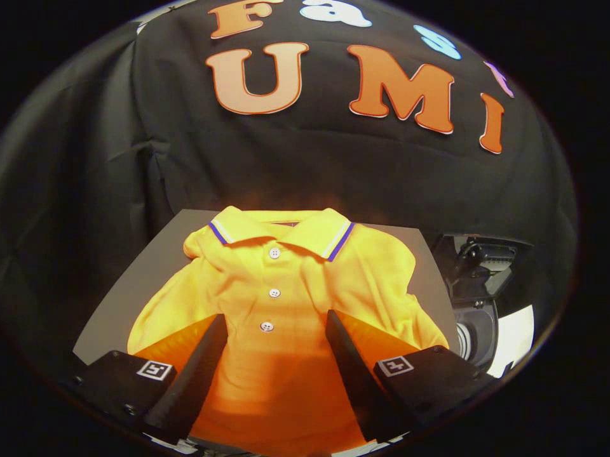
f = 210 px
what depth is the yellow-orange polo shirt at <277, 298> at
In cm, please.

16.8 cm

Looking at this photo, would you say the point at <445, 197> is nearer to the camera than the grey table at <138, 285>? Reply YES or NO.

NO

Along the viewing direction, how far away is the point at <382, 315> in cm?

14.9 cm

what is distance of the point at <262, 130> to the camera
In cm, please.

62.4 cm

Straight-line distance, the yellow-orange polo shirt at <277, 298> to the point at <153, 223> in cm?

79.8 cm

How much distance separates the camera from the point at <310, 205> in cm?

81.7 cm

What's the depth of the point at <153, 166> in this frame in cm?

60.3 cm

